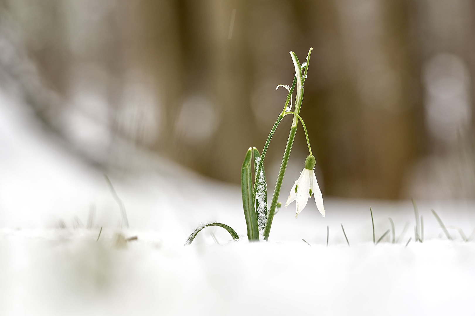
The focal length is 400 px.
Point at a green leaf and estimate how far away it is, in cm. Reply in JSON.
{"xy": [248, 198], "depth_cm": 16.5}
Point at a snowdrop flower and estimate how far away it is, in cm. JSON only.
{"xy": [306, 188], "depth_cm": 16.3}
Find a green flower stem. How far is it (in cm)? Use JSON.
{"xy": [289, 141], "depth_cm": 16.8}
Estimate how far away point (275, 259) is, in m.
0.130
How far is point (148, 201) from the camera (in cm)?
17.5
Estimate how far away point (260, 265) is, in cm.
12.9
